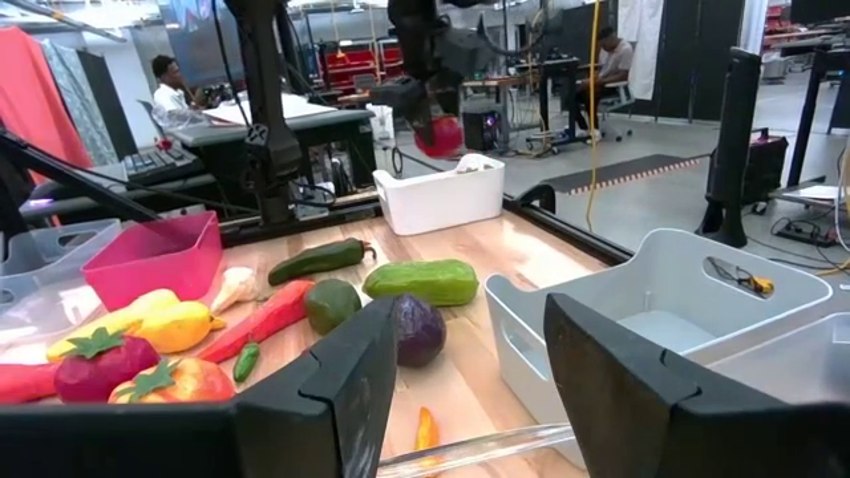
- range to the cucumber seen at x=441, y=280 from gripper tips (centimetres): 33.2
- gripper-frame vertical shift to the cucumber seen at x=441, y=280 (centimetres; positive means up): -13.7
